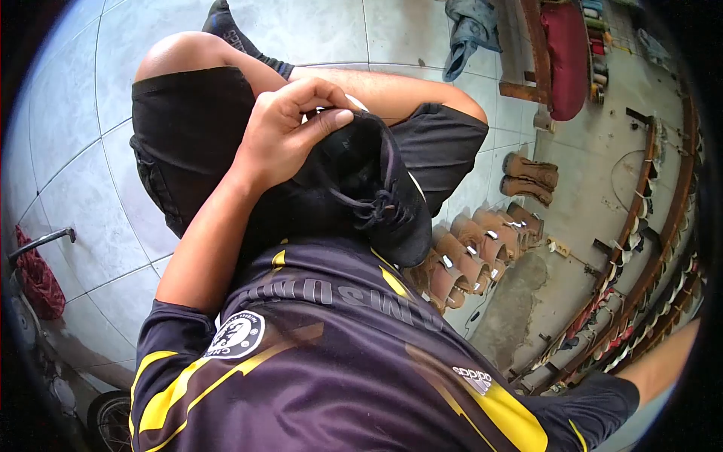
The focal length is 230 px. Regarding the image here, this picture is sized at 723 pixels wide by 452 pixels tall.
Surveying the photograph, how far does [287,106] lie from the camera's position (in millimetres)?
176

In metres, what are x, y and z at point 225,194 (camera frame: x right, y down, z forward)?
(-0.134, -0.026, 0.204)

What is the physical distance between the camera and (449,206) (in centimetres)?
81.4

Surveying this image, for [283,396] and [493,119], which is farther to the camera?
[493,119]

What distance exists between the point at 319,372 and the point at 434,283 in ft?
1.86

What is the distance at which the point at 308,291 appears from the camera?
0.21 meters

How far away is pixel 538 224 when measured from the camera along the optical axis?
1012mm

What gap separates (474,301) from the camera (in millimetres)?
1589

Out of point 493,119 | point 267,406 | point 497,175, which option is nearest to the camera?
point 267,406

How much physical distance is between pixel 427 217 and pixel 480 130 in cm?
18.0

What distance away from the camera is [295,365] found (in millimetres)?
121

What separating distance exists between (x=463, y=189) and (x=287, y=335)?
83.1 cm

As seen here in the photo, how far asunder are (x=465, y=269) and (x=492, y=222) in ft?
1.07

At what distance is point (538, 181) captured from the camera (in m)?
0.88

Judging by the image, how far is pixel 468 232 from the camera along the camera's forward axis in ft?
2.61

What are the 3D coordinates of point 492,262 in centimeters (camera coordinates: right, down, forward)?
(45.8, 14.6, 69.7)

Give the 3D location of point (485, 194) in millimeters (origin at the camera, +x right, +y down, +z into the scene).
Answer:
(577, -117, 950)

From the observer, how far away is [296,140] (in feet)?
0.64

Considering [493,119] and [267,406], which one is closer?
[267,406]

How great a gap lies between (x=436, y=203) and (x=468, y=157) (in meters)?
0.10

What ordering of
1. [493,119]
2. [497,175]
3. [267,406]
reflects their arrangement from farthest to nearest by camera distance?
[497,175], [493,119], [267,406]

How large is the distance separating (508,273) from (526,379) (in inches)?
55.32
